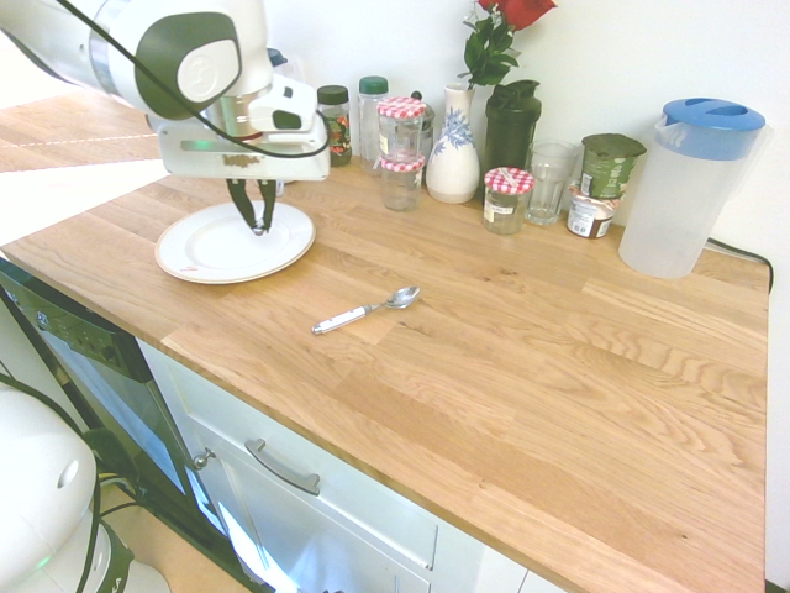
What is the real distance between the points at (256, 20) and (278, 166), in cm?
16.2
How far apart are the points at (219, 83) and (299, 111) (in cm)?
10.5
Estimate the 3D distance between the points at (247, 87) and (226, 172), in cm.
12.7
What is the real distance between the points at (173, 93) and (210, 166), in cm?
18.4
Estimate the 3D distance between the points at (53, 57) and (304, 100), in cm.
22.3
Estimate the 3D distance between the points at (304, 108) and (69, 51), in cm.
20.9
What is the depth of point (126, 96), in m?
0.406
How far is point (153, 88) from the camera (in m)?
0.388
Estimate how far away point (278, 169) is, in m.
0.583
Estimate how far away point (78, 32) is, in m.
0.385
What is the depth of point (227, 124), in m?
0.509
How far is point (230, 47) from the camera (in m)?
0.420
